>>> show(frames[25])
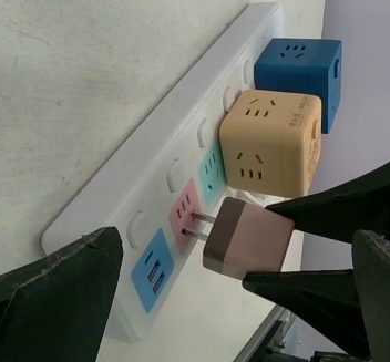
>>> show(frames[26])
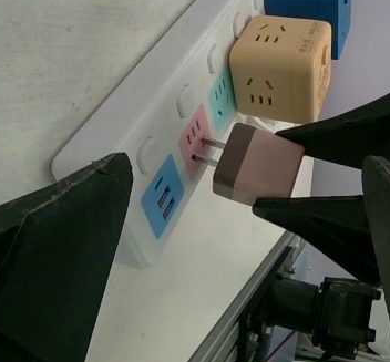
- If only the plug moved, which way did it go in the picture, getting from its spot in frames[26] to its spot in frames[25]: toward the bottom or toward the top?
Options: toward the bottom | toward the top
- toward the bottom
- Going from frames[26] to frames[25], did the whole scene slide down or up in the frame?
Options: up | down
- down
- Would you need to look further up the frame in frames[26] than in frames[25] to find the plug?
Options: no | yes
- yes
